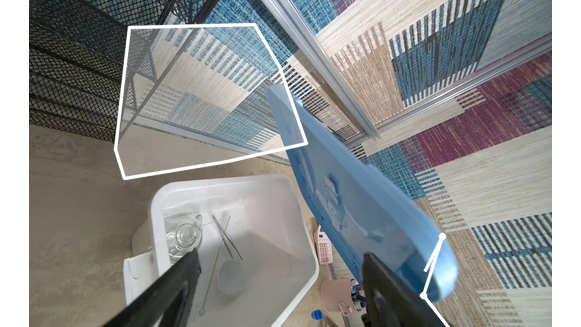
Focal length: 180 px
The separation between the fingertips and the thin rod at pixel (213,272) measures 39.4 centimetres.
